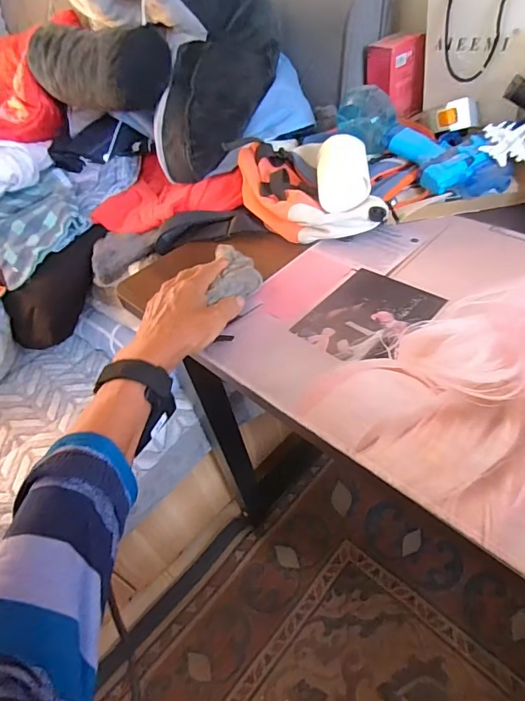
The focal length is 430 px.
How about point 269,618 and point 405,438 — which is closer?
point 405,438

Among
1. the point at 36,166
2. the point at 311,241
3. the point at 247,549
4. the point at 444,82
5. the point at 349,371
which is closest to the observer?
the point at 349,371

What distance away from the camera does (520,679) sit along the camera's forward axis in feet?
2.78

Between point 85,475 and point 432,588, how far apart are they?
0.95 metres

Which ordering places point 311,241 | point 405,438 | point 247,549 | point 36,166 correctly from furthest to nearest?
point 247,549, point 36,166, point 311,241, point 405,438

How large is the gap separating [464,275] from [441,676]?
2.717 ft

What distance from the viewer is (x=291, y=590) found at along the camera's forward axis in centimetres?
100.0

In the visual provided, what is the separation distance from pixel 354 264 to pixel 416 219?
0.14 metres

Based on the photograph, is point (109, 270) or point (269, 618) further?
point (269, 618)

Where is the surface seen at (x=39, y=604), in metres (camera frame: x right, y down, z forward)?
(-0.122, 0.140, 0.257)

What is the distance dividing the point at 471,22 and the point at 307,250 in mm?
458

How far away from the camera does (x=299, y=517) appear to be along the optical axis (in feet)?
3.54

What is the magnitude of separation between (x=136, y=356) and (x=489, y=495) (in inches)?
12.29

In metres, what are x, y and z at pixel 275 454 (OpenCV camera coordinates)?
(0.037, 0.269, 1.135)

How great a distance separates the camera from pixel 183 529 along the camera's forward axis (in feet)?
3.57

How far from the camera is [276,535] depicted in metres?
1.09

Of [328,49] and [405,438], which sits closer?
[405,438]

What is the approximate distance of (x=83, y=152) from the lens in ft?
2.95

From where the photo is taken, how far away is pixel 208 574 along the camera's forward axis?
3.531ft

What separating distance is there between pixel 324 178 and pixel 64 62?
0.55 m

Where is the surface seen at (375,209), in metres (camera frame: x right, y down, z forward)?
(0.150, -0.185, 0.554)

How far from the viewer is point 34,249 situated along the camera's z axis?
78.7 cm

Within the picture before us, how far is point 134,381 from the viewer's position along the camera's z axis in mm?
371
